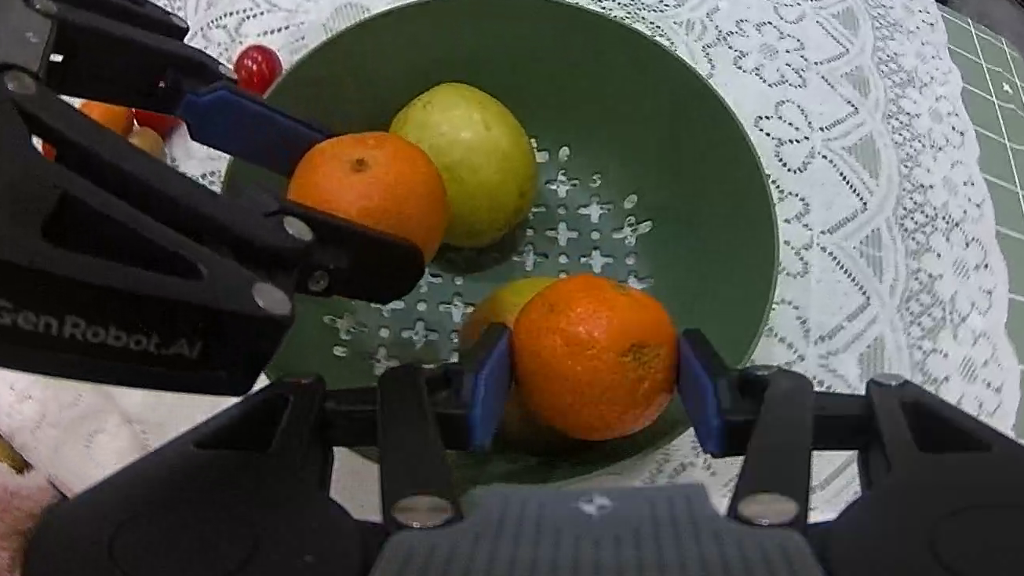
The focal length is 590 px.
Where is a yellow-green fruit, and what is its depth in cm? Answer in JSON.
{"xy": [472, 139], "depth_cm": 22.8}
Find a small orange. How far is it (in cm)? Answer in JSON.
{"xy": [595, 344], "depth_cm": 13.0}
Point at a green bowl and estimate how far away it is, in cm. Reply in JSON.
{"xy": [655, 195], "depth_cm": 27.2}
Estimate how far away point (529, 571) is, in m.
0.045
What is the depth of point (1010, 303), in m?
0.308
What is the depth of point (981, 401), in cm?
26.7
